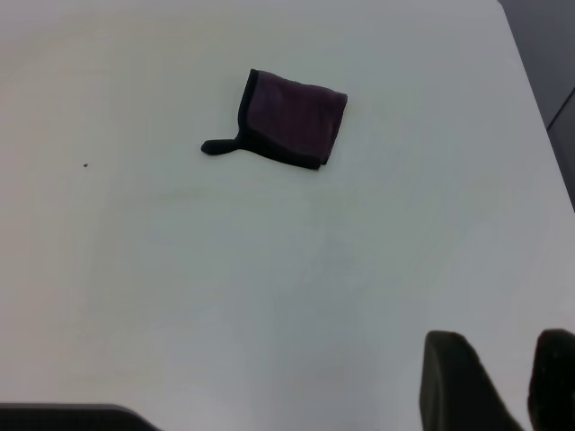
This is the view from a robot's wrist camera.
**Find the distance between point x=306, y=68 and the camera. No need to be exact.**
Approximately 68 cm

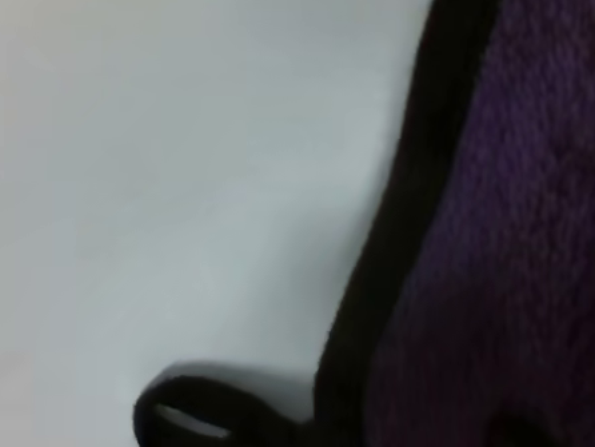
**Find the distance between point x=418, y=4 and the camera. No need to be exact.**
Approximately 15 cm

